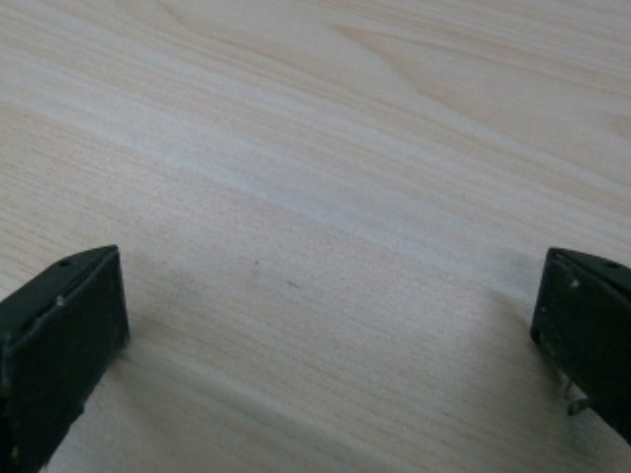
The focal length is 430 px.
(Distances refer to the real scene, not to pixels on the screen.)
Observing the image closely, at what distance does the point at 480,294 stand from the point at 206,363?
0.071 m

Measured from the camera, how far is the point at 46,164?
4.70 inches

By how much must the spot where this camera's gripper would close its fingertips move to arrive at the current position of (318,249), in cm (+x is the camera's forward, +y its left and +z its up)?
(0.2, 0.2, 0.3)

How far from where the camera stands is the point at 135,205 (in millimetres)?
116

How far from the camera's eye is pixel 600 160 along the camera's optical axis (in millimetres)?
132

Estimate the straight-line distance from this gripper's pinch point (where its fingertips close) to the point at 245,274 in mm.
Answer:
21

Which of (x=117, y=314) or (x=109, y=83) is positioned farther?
(x=109, y=83)

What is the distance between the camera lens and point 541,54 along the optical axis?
149 millimetres

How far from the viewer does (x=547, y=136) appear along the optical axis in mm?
135

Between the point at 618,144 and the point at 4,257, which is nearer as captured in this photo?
the point at 4,257

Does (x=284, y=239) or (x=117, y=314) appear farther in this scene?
(x=284, y=239)

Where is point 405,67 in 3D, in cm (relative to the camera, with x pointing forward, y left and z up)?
(14.3, -2.9, 5.6)

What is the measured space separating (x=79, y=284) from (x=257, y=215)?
0.181 feet

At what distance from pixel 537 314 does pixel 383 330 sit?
3.4 cm

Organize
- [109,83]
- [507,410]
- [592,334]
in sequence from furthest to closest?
1. [109,83]
2. [507,410]
3. [592,334]

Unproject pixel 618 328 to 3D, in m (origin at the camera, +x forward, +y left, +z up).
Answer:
(0.071, -0.048, -0.015)

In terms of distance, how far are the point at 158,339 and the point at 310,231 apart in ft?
0.156

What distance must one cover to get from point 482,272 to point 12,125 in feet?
0.468

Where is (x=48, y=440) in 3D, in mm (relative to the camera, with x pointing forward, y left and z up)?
(60, 39, -30)

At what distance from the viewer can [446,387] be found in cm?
10.3

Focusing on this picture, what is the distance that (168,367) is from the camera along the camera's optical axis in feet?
0.327

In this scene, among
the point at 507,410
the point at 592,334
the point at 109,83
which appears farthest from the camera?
the point at 109,83

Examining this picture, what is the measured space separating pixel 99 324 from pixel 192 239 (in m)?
0.042

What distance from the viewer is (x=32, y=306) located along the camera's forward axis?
0.197ft

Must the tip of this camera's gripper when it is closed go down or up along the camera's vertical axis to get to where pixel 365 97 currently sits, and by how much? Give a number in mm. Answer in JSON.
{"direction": "up", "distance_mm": 50}

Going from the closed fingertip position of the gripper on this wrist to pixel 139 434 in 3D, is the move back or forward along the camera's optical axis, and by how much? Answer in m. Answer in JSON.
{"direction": "back", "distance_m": 0.020}

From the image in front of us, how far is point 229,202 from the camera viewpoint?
0.118 metres
